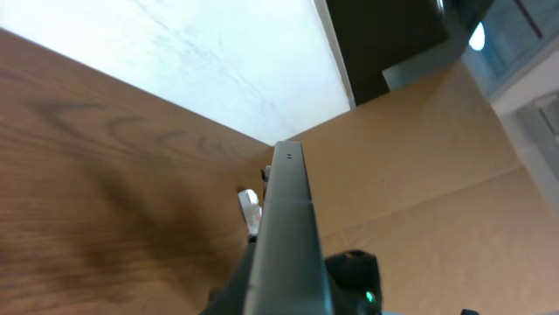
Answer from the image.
**What's the depth to the point at (74, 220) in metres? Round it.**
It's roughly 0.33 m from the lens.

**Which is farther away in this picture, the point at (47, 191) or the point at (241, 276)?**
The more distant is the point at (47, 191).

**distance camera the point at (202, 189)
(Unit: metres) Round it.**
The point at (202, 189) sits about 0.60 m away.

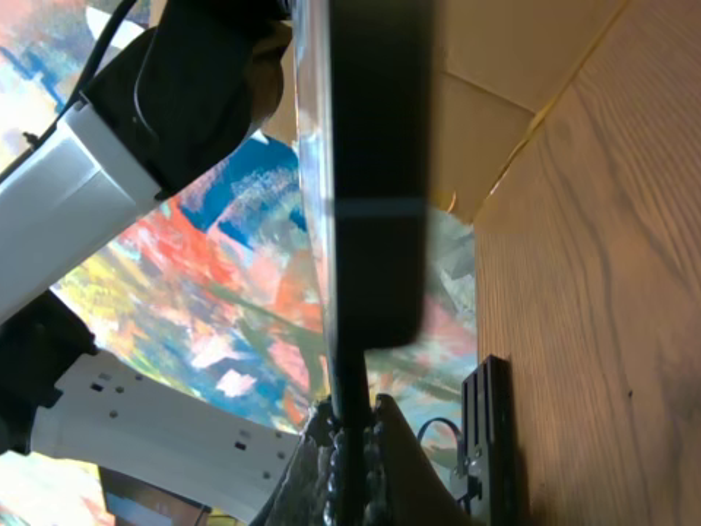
**What's the depth to the point at (88, 414) in metres? Round it.**
It's roughly 0.29 m from the lens.

**Which is farther away in this picture, the point at (688, 481) or the point at (116, 314)?**
The more distant is the point at (116, 314).

**distance camera the point at (159, 244)
(Unit: metres) Round it.**
The point at (159, 244) sits about 1.02 m away.

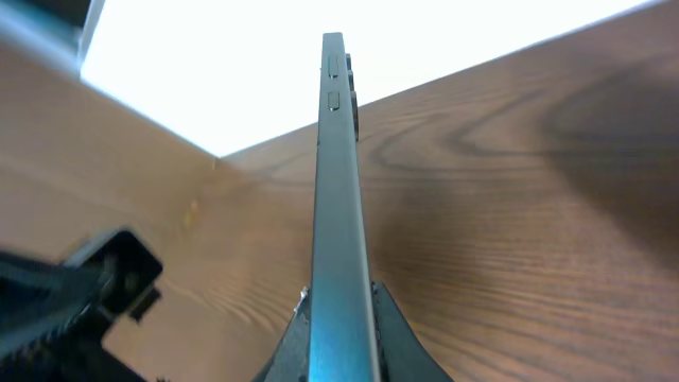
**What's the depth to the point at (160, 128) in metres? Round it.**
It's roughly 0.83 m from the lens.

**Which is farther away in this picture, the point at (71, 123) or the point at (494, 301)?**
The more distant is the point at (71, 123).

**distance camera the point at (475, 287)
(Unit: metres) Round it.**
The point at (475, 287) sits about 0.28 m away.

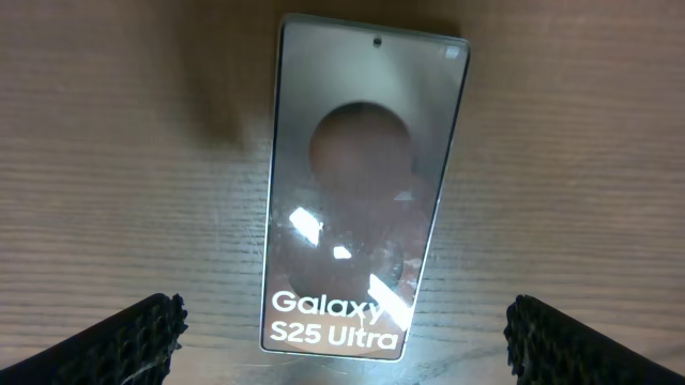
**What's the depth to the point at (124, 203) in metres? Round it.**
It's roughly 0.16 m from the lens.

**distance camera the point at (486, 285)
(Unit: metres) Round it.**
The point at (486, 285) sits about 0.19 m away.

